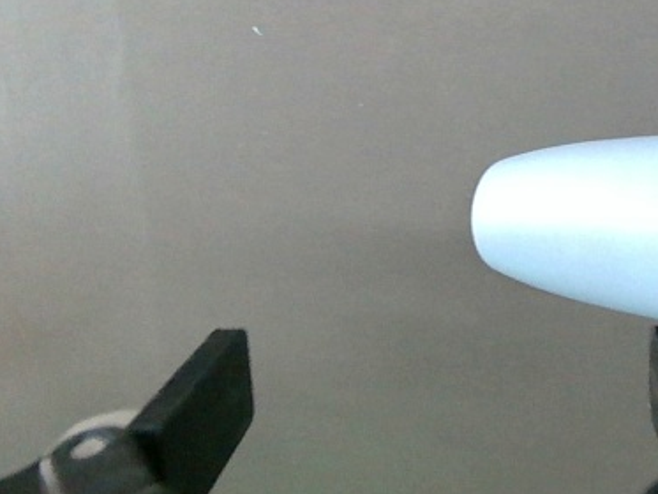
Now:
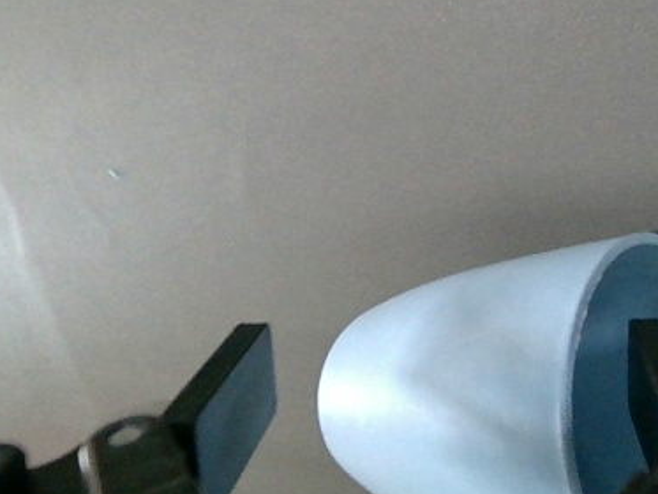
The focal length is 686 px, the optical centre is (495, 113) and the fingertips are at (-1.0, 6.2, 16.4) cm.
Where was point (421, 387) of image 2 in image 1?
[571, 216]
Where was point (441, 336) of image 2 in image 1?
[583, 182]
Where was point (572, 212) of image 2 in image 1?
[654, 114]
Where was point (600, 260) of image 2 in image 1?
out of view
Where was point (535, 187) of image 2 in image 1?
[634, 98]
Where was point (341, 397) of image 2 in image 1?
[498, 216]
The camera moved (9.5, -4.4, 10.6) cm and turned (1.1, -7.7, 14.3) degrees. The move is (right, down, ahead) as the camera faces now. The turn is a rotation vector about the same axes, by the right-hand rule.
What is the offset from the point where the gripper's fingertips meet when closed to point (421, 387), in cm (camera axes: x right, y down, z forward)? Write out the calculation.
Match in image 1: (571, 216)
Lens distortion: small
With the camera's turn undone = (571, 216) rotated by (-1.1, 7.7, -14.3) degrees = (691, 198)
Parallax in x = 691 - 421 = 270 px
Pixels from centre = 691 - 495 = 196 px
Depth = (focal length * move right - pixels from centre * move ahead) / parallax = (686 * 9.5 - 196 * 10.6) / 270 = (6517 - 2077.6) / 270 = 4439.4 / 270 = 16.4 cm
Right of the camera = (x - centre x) * depth / focal length = (421 - 495) * 16.4 / 686 = -1.8 cm
Down from the camera = (y - centre y) * depth / focal length = (387 - 113) * 16.4 / 686 = 6.6 cm
From the fingertips = (right, down, depth) - fingertips = (-1.8, 6.6, 16.4) - (-1.0, 6.2, 16.4) = (-0.8, 0.4, 0.0) cm
Between the fingers? yes
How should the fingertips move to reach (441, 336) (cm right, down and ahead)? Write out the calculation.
Match in image 1: (583, 182)
Lens distortion: small
With the camera's turn undone = (583, 182) rotated by (-1.1, 7.7, -14.3) degrees = (695, 161)
Parallax in x = 695 - 441 = 254 px
Pixels from centre = 695 - 495 = 200 px
Depth = (focal length * move right - pixels from centre * move ahead) / parallax = (686 * 9.5 - 200 * 10.6) / 254 = (6517 - 2120) / 254 = 4397 / 254 = 17.3 cm
Right of the camera = (x - centre x) * depth / focal length = (441 - 495) * 17.3 / 686 = -1.4 cm
Down from the camera = (y - centre y) * depth / focal length = (336 - 113) * 17.3 / 686 = 5.6 cm
From the fingertips = (right, down, depth) - fingertips = (-1.4, 5.6, 17.3) - (-1.0, 6.2, 16.4) = (-0.4, -0.6, 0.9) cm
Between the fingers? maybe
